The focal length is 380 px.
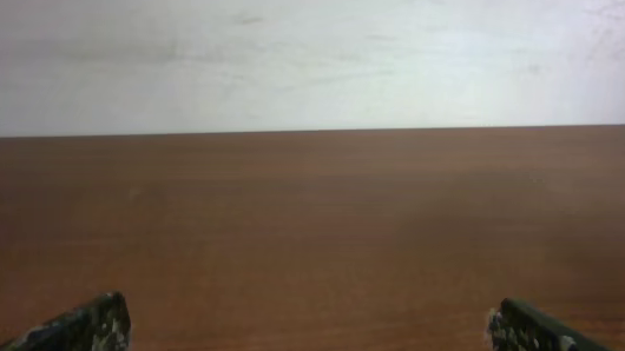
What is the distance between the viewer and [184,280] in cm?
33.6

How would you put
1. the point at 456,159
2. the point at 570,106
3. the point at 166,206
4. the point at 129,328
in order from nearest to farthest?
the point at 129,328 < the point at 166,206 < the point at 456,159 < the point at 570,106

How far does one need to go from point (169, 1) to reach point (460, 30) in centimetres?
41.8

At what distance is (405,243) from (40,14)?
0.564 metres

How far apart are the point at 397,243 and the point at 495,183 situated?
0.623 feet

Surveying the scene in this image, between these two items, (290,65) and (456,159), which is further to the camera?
(290,65)

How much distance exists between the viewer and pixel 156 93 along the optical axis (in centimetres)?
58.6

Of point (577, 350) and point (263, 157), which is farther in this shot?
point (263, 157)

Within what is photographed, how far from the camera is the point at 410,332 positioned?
28.9 cm

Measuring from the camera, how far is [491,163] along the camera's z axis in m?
0.532

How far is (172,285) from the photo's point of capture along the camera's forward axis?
33.0cm

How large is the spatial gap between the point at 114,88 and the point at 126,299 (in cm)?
37.9

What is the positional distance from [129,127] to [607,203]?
0.670 meters

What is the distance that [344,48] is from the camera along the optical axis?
570 mm

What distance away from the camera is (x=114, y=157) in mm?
543

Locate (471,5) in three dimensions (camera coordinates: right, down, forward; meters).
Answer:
(0.230, -0.247, 0.550)

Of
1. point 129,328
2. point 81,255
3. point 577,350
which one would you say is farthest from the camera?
point 81,255

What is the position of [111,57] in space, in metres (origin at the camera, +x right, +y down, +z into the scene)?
(-0.291, -0.171, 0.557)

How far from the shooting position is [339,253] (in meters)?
0.367

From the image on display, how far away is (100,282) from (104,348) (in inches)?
11.50

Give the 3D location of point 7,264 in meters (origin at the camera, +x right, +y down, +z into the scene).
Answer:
(-0.281, 0.082, 0.353)

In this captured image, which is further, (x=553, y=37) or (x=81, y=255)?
(x=553, y=37)

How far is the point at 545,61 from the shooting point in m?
0.595
